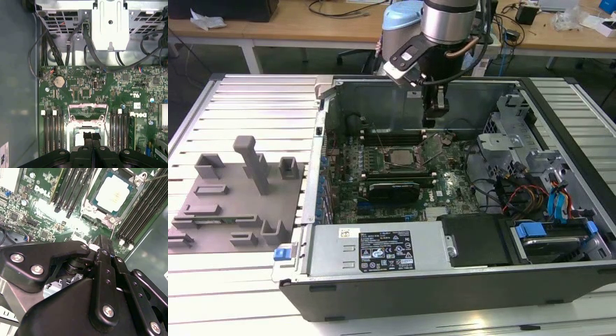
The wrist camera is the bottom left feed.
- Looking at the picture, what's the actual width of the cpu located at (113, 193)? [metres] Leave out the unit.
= 0.043
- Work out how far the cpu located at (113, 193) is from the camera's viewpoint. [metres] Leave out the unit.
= 0.217
